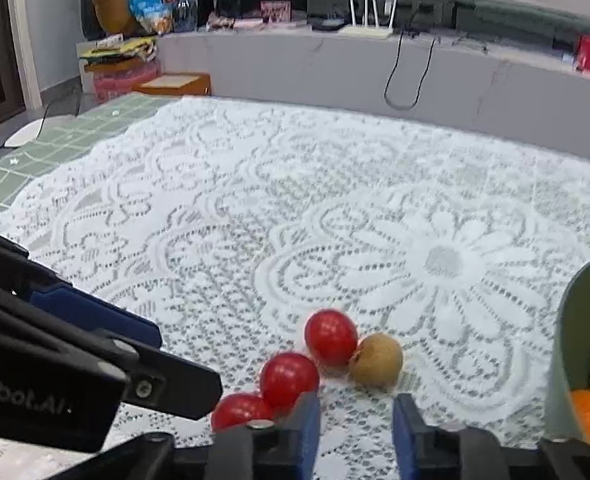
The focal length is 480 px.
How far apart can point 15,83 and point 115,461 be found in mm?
3004

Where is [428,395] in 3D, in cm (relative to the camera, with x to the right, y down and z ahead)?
(6.9, 8.1, 23.5)

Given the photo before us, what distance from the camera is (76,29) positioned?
249.5 centimetres

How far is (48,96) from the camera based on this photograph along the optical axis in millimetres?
2498

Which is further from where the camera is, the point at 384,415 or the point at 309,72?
the point at 309,72

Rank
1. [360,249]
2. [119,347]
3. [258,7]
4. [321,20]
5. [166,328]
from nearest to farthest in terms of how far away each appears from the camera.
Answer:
[119,347], [166,328], [360,249], [321,20], [258,7]

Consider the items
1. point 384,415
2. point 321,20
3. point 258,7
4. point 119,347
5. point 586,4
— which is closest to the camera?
point 119,347

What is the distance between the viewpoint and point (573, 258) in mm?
328

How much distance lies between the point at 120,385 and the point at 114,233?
1.048 feet

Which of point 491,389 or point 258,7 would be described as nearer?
point 491,389

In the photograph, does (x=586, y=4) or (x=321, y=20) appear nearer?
(x=586, y=4)

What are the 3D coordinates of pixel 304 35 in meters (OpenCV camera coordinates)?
(0.020, -0.800, 1.772)

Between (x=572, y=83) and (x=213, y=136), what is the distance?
136.7 centimetres

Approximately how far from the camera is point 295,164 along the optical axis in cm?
47.9

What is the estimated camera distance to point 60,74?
2.54m

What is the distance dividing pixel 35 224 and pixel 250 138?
0.844 ft

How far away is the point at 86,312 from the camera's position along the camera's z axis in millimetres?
164

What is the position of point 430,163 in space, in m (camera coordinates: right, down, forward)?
(0.136, -0.080, 0.473)

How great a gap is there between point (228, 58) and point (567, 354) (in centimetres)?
203.3

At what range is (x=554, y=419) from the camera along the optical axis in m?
0.15

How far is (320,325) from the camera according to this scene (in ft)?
0.82

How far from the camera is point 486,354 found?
25.7 cm

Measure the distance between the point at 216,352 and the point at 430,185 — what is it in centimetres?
26.0
